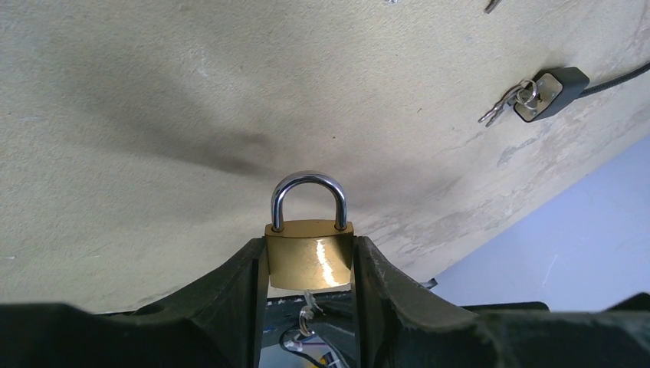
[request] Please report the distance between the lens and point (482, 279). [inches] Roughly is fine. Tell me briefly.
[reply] In this image, the depth of point (482, 279) is roughly 25 in.
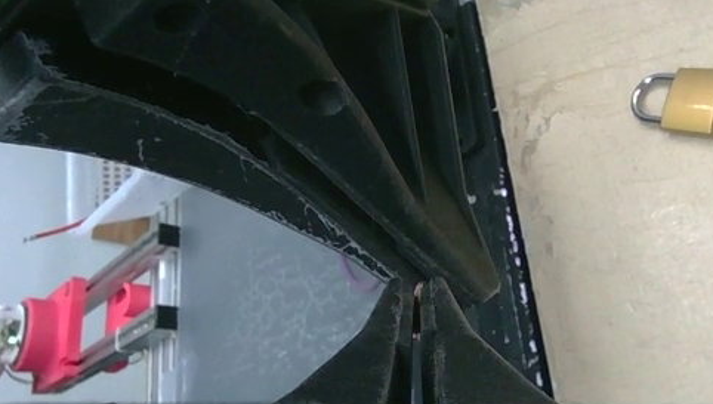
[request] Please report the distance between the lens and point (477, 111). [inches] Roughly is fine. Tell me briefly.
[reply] In this image, the depth of point (477, 111) is roughly 19 in.
